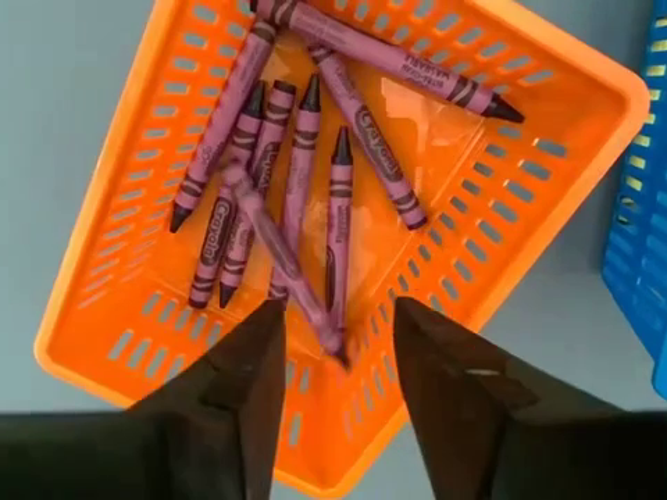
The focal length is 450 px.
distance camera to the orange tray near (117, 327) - 16.0 cm.
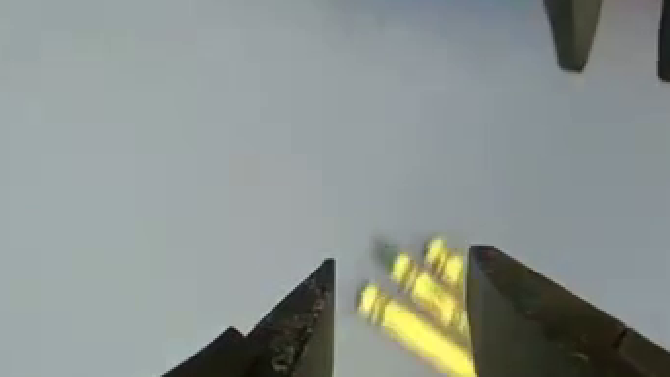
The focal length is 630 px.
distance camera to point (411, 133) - 30.1 cm.
